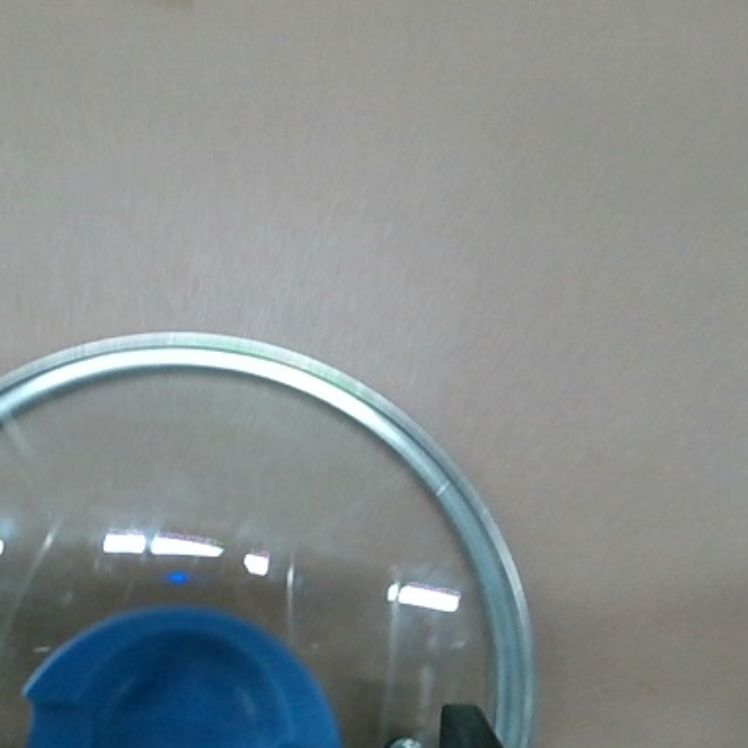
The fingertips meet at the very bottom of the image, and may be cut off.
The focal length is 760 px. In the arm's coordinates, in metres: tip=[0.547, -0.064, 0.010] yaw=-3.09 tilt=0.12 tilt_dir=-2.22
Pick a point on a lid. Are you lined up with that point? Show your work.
Lid: pixel (129, 473)
Going straight down, the gripper lands at: (220, 718)
Error right in the picture ≈ -0.020 m
Error up in the picture ≈ 0.053 m
Picture right, in the arm's axes = (cos(yaw), sin(yaw)) = (cos(-3.09), sin(-3.09)) = (-0.999, -0.052)
Picture up, in the arm's axes = (-sin(yaw), cos(yaw)) = (0.052, -0.999)
Move = error right × picture right + error up × picture up = -0.020 × (-0.999, -0.052) + 0.053 × (0.052, -0.999) = (0.023, -0.052) m
Target = tip + move = (0.547, -0.064) + (0.023, -0.052) = (0.570, -0.116) m
Length of the move = √(0.023² + (-0.052)²) = 0.057 m
Lined up (within 0.02 m)? 0.057 ≥ 0.02, so no
